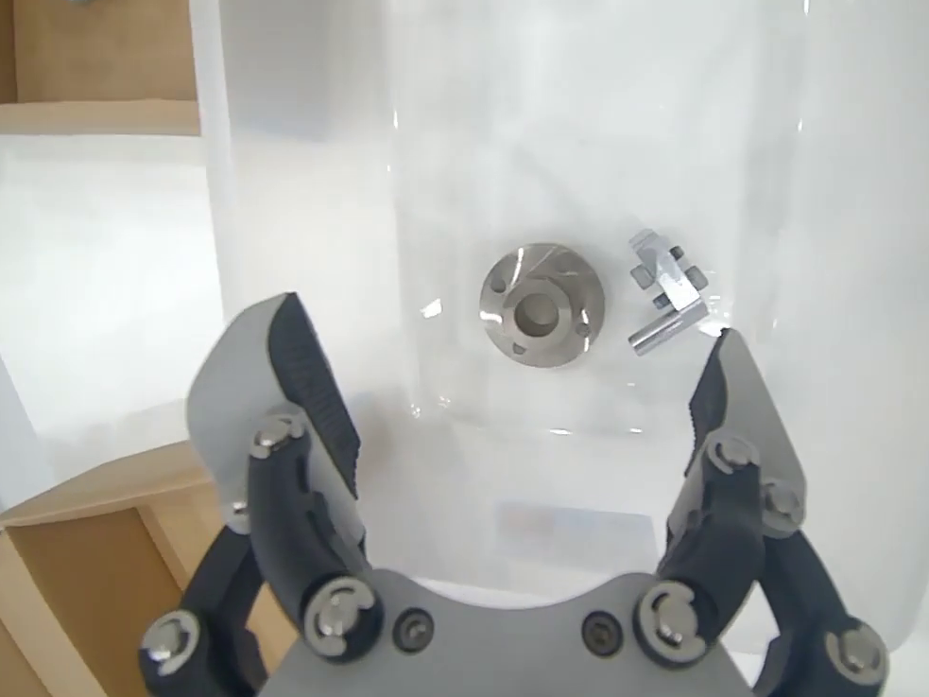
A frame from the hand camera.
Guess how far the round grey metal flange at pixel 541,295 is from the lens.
187mm
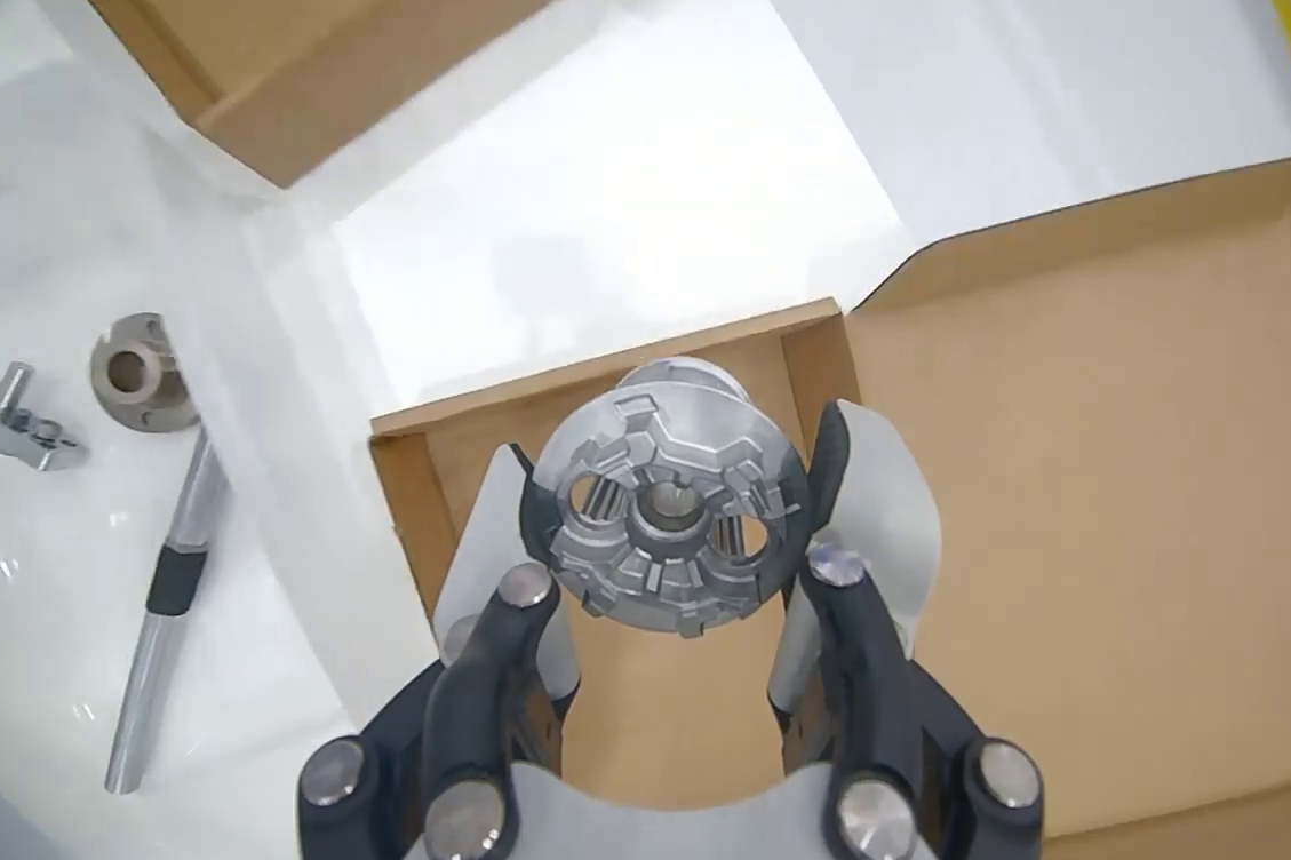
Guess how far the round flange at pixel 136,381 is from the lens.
246mm
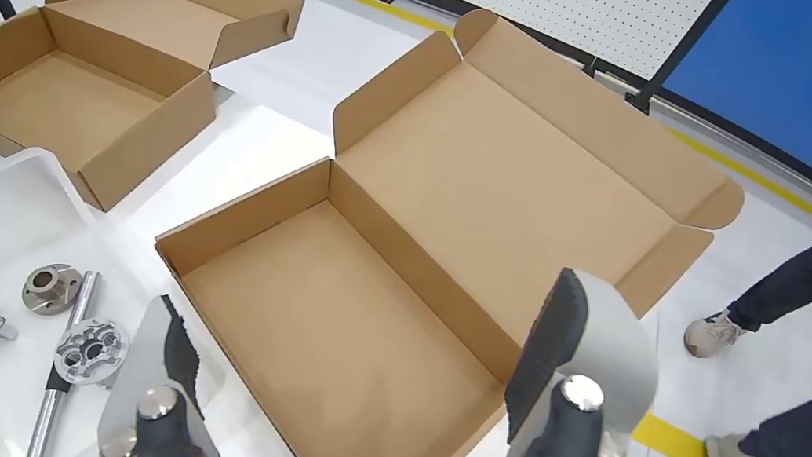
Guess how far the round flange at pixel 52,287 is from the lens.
354mm
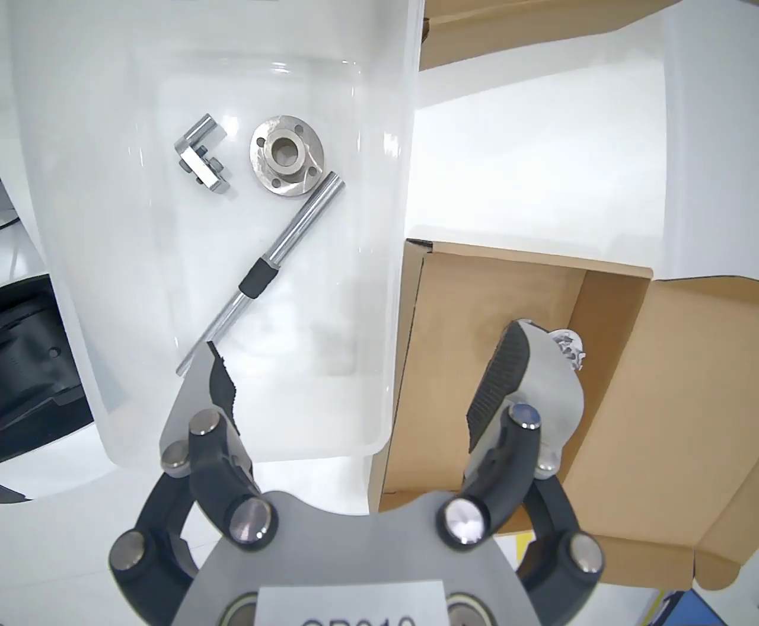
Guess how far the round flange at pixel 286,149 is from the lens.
226mm
